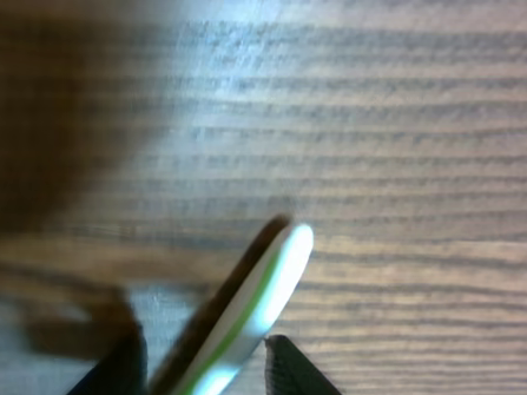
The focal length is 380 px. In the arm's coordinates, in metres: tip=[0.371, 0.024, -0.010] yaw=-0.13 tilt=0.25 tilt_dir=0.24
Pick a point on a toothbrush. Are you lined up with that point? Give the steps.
Toothbrush: pixel (248, 318)
Going straight down, the gripper lands at: (201, 344)
Offset right in the picture ≈ 0.010 m
Offset up in the picture ≈ 0.008 m
Picture right, in the arm's axes = (cos(yaw), sin(yaw)) = (cos(-0.13), sin(-0.13)) = (0.992, -0.130)
Picture up, in the arm's axes = (-sin(yaw), cos(yaw)) = (0.130, 0.992)
Move = offset right × picture right + offset up × picture up = 0.010 × (0.992, -0.130) + 0.008 × (0.130, 0.992) = (0.011, 0.007) m
New position = tip + move = (0.371, 0.024) + (0.011, 0.007) = (0.382, 0.031) m
Distance to move = √(0.011² + 0.007²) = 0.013 m
Lined up (within 0.02 m)? 0.013 < 0.02, so yes
